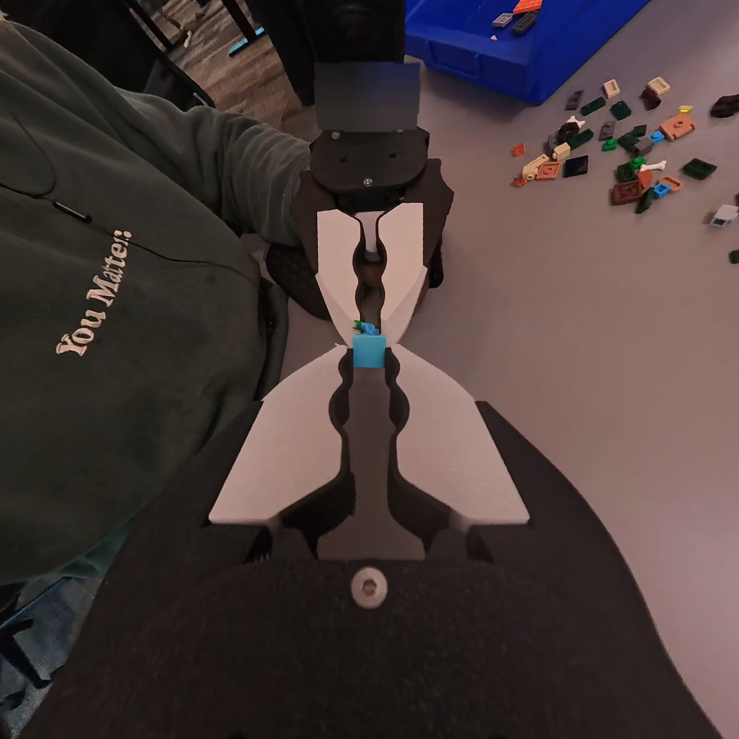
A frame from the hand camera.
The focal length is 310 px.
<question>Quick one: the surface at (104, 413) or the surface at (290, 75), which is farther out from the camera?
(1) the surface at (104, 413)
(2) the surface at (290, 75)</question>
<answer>2</answer>
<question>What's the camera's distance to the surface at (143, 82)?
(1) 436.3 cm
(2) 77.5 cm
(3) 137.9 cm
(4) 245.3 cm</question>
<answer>3</answer>
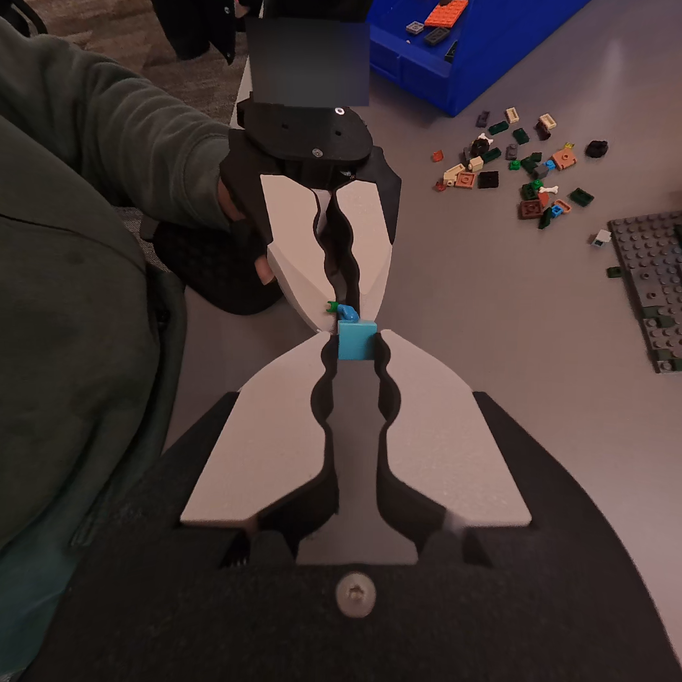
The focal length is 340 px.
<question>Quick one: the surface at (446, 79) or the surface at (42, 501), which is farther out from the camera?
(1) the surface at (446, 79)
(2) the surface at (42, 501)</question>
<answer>1</answer>
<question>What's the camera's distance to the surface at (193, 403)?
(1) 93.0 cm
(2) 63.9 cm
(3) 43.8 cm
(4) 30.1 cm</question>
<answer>4</answer>
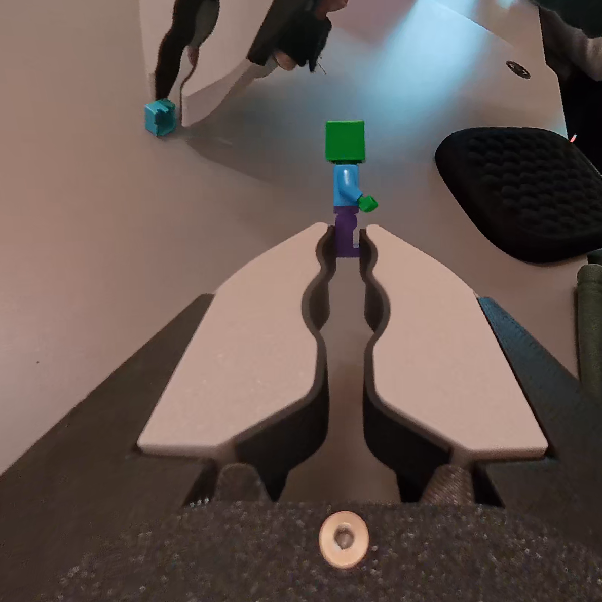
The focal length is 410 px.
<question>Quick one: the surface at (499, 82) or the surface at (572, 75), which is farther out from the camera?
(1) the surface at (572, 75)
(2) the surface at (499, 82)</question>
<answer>1</answer>
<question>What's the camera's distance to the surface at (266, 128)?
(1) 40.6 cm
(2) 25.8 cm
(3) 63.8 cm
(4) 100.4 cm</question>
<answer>2</answer>
